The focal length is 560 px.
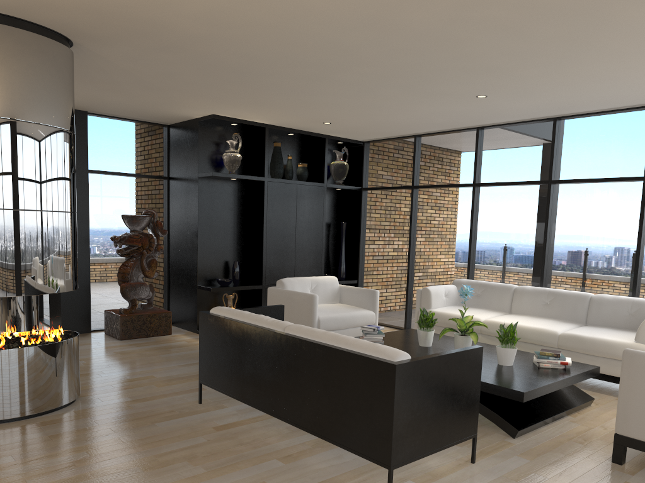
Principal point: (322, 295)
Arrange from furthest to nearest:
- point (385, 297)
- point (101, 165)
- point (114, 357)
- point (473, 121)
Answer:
point (385, 297) → point (101, 165) → point (473, 121) → point (114, 357)

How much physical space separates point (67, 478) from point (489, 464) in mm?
2495

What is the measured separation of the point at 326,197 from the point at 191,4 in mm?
5203

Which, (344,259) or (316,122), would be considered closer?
(316,122)

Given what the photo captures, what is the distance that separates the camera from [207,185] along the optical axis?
23.3 feet

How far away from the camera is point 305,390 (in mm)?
3426

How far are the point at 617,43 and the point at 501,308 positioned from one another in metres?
3.25

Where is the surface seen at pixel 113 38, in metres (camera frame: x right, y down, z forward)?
(-1.50, -1.84, 3.99)

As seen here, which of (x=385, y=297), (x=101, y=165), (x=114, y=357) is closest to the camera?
(x=114, y=357)

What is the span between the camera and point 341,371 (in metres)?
3.18

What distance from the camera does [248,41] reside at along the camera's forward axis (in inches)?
156

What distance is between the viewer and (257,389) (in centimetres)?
382

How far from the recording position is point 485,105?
18.8 feet

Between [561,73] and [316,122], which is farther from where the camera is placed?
[316,122]

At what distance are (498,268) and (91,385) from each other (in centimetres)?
477

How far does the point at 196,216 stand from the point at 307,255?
1.66 metres

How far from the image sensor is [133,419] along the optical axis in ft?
13.3

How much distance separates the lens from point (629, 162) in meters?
5.68

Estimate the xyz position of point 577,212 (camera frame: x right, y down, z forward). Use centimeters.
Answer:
(280, -91, 610)

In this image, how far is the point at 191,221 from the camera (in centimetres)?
718

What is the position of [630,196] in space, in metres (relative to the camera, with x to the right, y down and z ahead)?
(3.15, -1.01, 5.69)

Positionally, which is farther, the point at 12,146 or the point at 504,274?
the point at 504,274

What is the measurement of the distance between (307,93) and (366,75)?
0.90 m
